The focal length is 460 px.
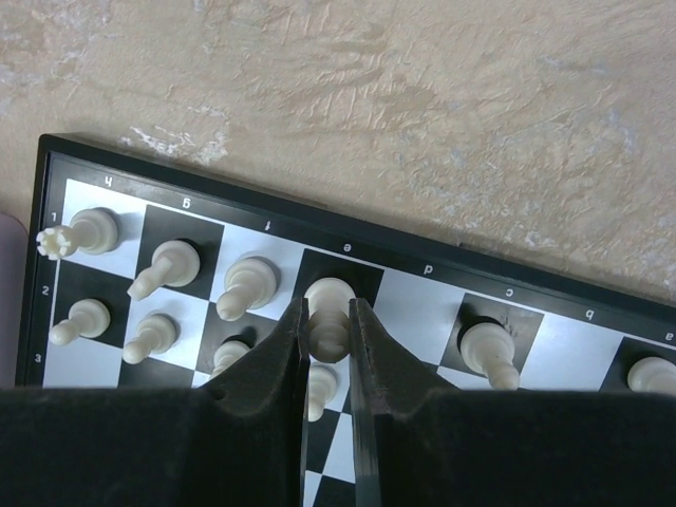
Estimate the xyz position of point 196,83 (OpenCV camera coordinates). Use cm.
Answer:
(-5.6, -6.7, 18.1)

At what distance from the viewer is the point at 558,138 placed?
0.578 ft

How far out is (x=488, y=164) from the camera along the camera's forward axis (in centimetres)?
18.0

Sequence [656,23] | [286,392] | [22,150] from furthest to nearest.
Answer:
[22,150] > [656,23] > [286,392]

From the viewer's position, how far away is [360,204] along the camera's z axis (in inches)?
7.33

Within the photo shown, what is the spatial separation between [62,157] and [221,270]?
0.243 ft

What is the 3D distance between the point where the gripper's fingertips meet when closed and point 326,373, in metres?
0.044

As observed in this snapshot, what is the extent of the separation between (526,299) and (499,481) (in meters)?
0.155

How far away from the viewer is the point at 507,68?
0.172 m

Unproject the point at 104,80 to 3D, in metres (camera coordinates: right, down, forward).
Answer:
(-0.094, -0.069, 0.183)

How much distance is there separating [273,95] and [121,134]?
0.212 feet

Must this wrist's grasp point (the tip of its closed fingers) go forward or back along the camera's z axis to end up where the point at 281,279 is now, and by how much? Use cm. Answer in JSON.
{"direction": "forward", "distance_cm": 2.8}

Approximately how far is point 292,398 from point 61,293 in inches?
5.89

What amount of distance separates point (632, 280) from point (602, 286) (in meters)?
0.012

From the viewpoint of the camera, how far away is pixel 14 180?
194 mm

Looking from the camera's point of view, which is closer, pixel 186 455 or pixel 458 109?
pixel 186 455

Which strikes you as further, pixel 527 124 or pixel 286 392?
pixel 527 124

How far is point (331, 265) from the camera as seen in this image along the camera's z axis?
6.90 inches

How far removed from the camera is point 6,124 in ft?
0.621

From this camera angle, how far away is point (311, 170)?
185 mm

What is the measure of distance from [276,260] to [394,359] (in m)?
0.092

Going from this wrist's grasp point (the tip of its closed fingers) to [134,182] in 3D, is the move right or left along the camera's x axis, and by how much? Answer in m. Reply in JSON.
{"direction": "left", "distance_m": 0.075}

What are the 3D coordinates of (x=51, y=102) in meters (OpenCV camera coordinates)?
(-0.117, -0.062, 0.186)

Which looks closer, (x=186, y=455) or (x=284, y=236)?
(x=186, y=455)

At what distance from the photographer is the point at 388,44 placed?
17.3cm

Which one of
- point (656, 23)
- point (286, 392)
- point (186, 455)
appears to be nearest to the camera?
point (186, 455)

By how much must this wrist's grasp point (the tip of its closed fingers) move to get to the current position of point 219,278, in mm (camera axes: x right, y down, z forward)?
(-44, -8, 30)
